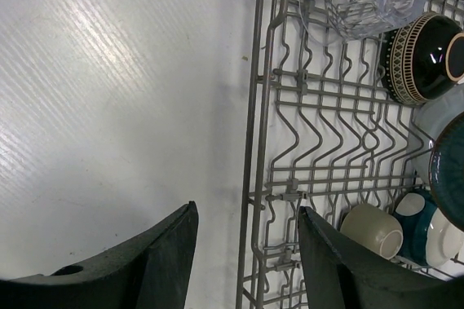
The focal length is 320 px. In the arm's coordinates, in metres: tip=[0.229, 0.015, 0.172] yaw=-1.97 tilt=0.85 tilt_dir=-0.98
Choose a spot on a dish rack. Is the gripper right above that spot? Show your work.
Dish rack: at (327, 130)
Where the gripper would land: (157, 161)
Gap right in the picture ≈ 0.197 m
Gap up in the picture ≈ 0.021 m
Picture right, in the arm's axes = (cos(yaw), sin(yaw)) = (cos(-1.97), sin(-1.97)) = (-0.389, -0.921)
Picture up, in the arm's axes = (-sin(yaw), cos(yaw)) = (0.921, -0.389)
Move = gap right × picture right + gap up × picture up = 0.197 × (-0.389, -0.921) + 0.021 × (0.921, -0.389) = (-0.057, -0.190) m
New position = tip + move = (0.229, 0.015) + (-0.057, -0.190) = (0.172, -0.175) m
Length of the move = √((-0.057)² + (-0.190)²) = 0.198 m
Lined up (within 0.02 m)? 0.198 ≥ 0.02, so no
